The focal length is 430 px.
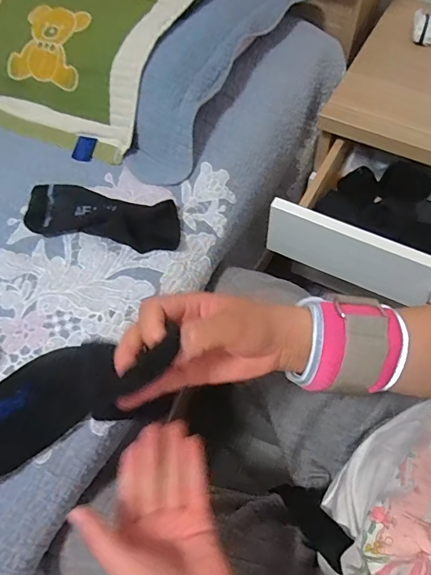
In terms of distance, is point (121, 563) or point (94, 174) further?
point (94, 174)

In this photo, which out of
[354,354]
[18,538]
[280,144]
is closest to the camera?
[354,354]

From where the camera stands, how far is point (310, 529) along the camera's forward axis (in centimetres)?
47.3

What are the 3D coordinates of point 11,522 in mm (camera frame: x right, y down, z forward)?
(-182, 211, 395)

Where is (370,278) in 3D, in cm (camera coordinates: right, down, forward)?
(22.4, -1.1, 61.0)

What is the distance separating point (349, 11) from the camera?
0.733 m

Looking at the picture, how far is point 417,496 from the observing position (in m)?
0.288

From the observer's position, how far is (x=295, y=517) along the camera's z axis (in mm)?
482

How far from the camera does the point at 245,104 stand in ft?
2.069

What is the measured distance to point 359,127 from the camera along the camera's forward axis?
642 millimetres

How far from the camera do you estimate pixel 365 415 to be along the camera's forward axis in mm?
485

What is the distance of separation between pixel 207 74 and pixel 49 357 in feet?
1.322

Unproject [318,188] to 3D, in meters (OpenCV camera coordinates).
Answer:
(0.175, -0.165, 0.720)

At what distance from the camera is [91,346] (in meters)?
0.455

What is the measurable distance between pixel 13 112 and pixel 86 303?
33.7 centimetres

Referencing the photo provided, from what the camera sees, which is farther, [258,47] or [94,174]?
[258,47]

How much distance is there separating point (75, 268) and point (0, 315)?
91mm

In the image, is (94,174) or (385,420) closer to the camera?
(385,420)

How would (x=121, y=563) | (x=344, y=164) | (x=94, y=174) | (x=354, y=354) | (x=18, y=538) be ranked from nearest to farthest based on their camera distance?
(x=121, y=563)
(x=354, y=354)
(x=18, y=538)
(x=94, y=174)
(x=344, y=164)

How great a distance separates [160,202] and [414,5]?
618 millimetres

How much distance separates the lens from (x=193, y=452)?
37.5 cm

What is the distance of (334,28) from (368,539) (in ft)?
2.646

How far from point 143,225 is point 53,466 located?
0.269 m
